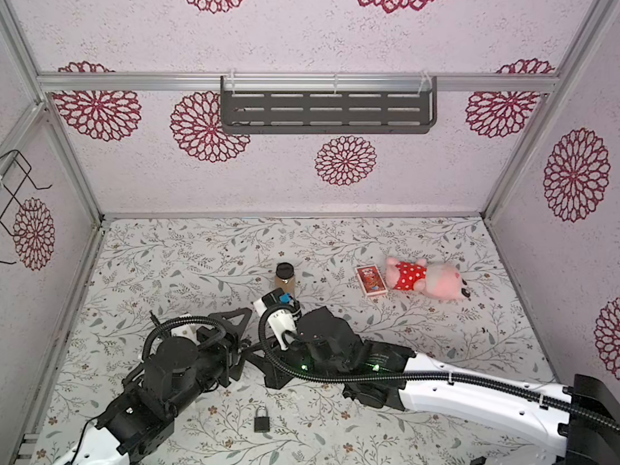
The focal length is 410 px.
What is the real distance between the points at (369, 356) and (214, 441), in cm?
42.8
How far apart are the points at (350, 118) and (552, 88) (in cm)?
46.9
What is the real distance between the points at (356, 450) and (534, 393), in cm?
45.2
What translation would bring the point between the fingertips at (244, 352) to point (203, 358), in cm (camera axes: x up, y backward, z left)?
0.9, 7.8, 5.9
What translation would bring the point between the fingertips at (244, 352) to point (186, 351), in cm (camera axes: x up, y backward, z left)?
3.9, 15.6, 6.8
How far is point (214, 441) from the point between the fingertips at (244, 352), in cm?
23.8
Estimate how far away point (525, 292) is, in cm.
112.8
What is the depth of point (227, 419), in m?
0.859
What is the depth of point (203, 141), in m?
1.090
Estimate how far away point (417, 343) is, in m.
0.973
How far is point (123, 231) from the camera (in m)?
1.197
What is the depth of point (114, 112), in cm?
101.6
